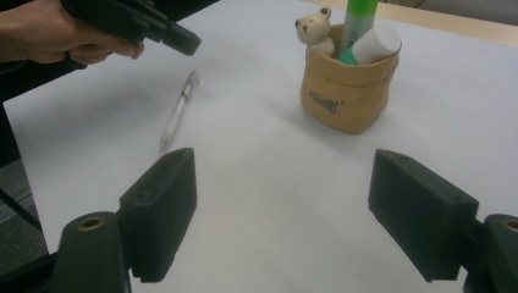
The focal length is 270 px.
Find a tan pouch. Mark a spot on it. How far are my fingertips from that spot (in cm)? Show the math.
Where the fingertips would meet: at (279, 162), depth ≈ 11.2 cm
Tan pouch: at (343, 89), depth ≈ 22.4 cm
Ahead = object depth - fingertip depth = 22.4 - 11.2 = 11.2 cm
Right of the fingertips ≈ 6.3 cm
Down from the fingertips ≈ -5.4 cm
Straight-line distance = sqrt(ahead^2 + right^2 + down^2) = sqrt(11.2^2 + 6.3^2 + (-5.4)^2) = 13.9 cm
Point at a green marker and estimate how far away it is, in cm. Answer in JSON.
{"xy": [361, 14], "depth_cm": 22.2}
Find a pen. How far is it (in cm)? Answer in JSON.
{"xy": [193, 79], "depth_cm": 35.8}
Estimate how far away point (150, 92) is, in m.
0.365
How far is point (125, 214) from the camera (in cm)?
6.6
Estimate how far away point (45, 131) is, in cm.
34.1
